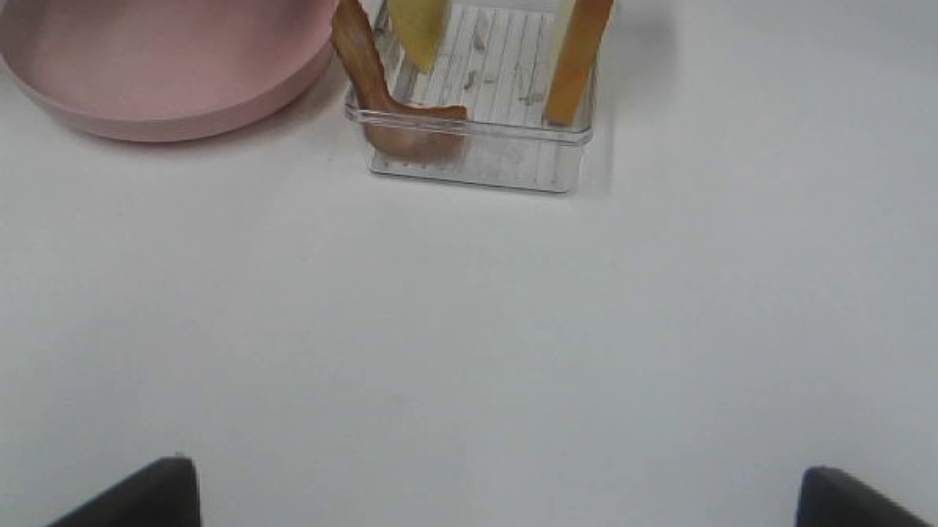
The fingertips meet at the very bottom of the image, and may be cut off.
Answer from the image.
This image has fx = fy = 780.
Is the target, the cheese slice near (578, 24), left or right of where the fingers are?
right
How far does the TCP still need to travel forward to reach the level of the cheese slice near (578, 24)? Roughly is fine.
0.34 meters
